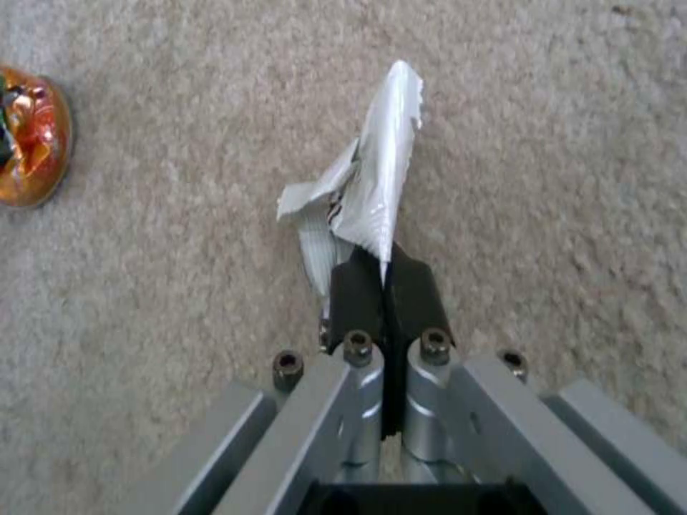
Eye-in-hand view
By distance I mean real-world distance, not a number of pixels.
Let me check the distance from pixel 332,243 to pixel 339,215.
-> 0.4 inches.
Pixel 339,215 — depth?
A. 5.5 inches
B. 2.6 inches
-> A
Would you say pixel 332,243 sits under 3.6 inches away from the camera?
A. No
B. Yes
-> A
